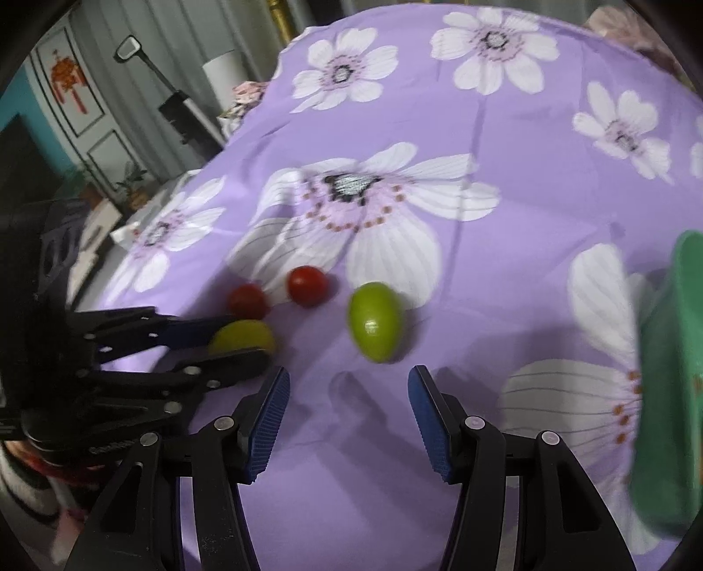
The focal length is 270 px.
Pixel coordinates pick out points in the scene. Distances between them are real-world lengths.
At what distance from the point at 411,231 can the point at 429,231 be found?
0.044ft

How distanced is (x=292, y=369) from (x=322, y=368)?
0.020m

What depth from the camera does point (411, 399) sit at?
11.3 cm

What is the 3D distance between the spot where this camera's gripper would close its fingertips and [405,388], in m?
0.034

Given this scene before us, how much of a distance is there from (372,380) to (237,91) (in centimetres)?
83.1

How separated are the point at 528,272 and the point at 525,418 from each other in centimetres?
9.2

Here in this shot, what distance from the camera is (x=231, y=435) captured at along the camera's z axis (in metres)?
0.070

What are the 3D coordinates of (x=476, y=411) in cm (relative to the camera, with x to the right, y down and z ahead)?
(6.7, 5.8, 12.4)

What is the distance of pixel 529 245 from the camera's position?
152mm

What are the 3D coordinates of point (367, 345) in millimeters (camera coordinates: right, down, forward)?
(9, 23, 141)

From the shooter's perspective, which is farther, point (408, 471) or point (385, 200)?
point (385, 200)

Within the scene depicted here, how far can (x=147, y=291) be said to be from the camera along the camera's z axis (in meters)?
0.256

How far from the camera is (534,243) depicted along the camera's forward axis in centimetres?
15.0

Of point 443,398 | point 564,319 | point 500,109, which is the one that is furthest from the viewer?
point 500,109

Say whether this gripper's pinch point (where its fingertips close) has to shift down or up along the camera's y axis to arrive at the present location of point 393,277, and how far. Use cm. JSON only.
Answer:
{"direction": "up", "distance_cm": 5.3}

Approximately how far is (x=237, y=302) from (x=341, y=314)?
0.075 m

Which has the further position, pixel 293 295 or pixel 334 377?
pixel 293 295

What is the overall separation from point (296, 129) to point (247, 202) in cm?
20.6

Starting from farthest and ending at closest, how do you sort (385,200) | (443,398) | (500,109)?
(500,109) > (385,200) > (443,398)

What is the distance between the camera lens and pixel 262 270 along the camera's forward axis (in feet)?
0.684

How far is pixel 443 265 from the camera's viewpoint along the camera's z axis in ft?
0.588

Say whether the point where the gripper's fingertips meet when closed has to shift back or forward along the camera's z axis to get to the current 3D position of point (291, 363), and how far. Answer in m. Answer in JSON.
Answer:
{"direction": "forward", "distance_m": 0.038}

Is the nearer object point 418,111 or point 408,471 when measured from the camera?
point 408,471

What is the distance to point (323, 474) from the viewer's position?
0.124 metres

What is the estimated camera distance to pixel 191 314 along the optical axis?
0.562 feet

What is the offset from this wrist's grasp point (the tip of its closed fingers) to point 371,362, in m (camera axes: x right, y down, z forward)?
(0.012, -0.001, 0.026)

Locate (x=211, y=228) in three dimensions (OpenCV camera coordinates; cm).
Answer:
(-16.5, -8.8, 28.6)
